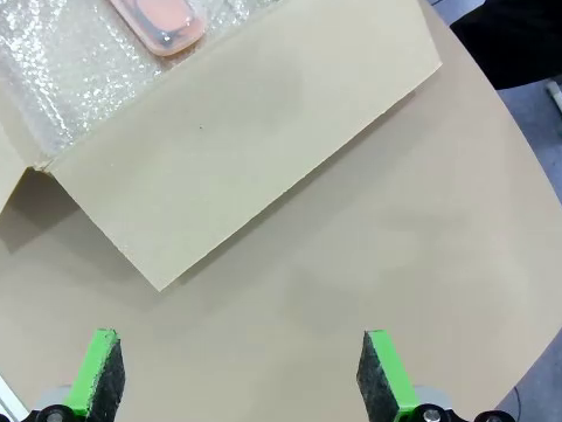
range delta the pink case at (x=144, y=0) minus the spot at pixel (x=40, y=154)	9 cm
the spot at pixel (x=353, y=205) depth estimate	39 cm
the spot at pixel (x=542, y=229) depth value	44 cm
camera depth of the spot at pixel (x=195, y=218)	31 cm
3D distance between the spot at pixel (x=394, y=305) and the pink case at (x=144, y=0)	38 cm
the spot at pixel (x=394, y=305) camera distance	39 cm
distance camera to the spot at pixel (x=276, y=311)	37 cm
the spot at pixel (x=195, y=218) → the spot at pixel (x=40, y=154) length	13 cm
